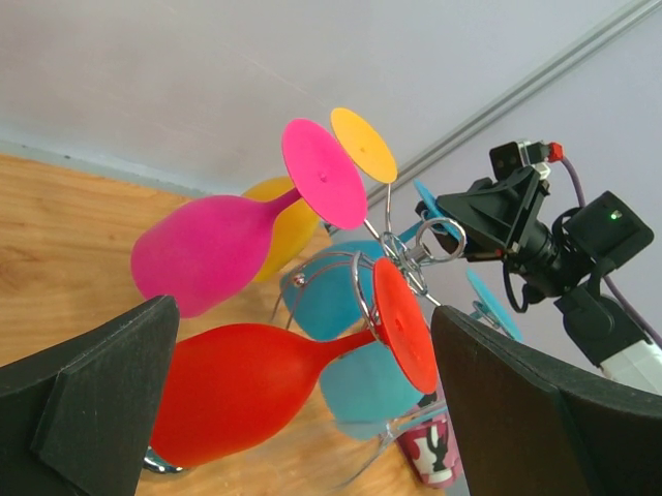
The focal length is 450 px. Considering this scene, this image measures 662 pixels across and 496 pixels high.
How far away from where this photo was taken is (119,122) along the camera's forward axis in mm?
556

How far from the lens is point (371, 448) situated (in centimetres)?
72.0

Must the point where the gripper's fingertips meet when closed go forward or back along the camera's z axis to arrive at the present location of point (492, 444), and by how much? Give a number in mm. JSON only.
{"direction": "back", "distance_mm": 49}

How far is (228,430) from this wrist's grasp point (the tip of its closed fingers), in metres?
0.147

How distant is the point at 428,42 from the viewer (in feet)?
2.193

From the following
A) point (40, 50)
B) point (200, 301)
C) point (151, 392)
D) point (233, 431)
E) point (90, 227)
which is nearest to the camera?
point (151, 392)

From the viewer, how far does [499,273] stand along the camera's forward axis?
2.886 ft

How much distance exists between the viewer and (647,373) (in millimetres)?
447

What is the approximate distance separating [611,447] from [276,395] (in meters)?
0.213

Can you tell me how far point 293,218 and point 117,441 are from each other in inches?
11.67

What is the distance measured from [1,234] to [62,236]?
0.063 meters

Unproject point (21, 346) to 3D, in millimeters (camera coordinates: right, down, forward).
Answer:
(-285, 91, 390)

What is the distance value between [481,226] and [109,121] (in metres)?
0.460

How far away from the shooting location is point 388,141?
0.867 metres

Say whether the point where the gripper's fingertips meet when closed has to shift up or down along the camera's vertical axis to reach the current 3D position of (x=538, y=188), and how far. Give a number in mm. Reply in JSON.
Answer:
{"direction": "up", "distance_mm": 81}

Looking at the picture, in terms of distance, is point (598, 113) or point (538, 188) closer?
point (538, 188)

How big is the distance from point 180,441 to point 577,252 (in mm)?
411

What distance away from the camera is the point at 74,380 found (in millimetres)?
81

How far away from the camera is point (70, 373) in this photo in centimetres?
8.0

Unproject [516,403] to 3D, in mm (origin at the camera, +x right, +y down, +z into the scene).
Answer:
(36, 31, 90)

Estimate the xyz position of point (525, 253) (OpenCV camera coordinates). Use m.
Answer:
(0.201, 0.006, 0.474)

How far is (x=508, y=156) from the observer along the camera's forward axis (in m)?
0.519

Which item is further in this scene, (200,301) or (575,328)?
(575,328)

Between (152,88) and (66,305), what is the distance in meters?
0.275

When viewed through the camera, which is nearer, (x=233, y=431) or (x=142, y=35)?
(x=233, y=431)

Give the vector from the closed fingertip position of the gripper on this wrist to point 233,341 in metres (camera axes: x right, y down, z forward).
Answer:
(-0.048, 0.035, 0.112)

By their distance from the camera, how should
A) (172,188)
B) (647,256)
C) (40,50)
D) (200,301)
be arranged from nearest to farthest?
(200,301), (40,50), (172,188), (647,256)
